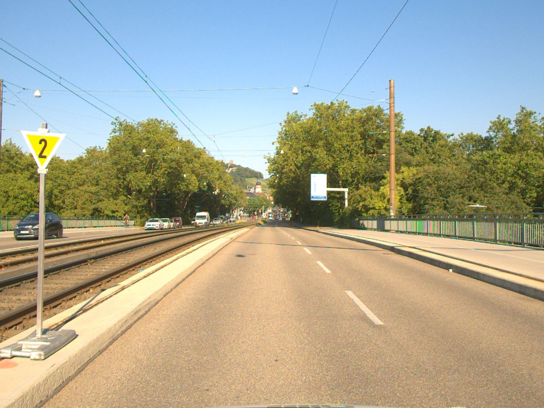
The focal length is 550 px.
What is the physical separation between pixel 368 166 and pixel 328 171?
11449 mm

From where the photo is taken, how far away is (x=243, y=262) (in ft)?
49.5

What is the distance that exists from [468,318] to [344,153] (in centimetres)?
6047

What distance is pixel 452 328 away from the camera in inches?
273

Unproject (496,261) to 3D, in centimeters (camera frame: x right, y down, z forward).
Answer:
(566, 139, 1375)

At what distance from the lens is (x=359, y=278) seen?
1198 cm

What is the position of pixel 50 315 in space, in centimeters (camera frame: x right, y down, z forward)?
(-300, 144, 751)

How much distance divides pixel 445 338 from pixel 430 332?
41 cm

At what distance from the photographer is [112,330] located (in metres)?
6.13

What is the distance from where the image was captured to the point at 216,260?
15438 mm

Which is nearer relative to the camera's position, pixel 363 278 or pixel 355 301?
pixel 355 301

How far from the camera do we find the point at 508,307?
8470 millimetres

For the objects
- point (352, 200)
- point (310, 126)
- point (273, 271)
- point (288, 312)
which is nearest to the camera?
point (288, 312)

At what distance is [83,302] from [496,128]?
5295cm

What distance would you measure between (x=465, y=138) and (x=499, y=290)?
5245 cm

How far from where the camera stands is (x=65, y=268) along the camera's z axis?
12.5 meters

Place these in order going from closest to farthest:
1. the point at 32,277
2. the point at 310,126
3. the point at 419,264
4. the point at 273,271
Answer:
the point at 32,277 < the point at 273,271 < the point at 419,264 < the point at 310,126

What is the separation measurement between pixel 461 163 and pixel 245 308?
170 ft

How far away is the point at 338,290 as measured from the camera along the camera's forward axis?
399 inches

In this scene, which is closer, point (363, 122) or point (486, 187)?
point (486, 187)

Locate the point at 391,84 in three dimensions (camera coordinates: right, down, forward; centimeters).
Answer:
(933, -888, 4266)

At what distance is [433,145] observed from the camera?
6745 cm

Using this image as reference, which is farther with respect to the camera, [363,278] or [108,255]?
[108,255]
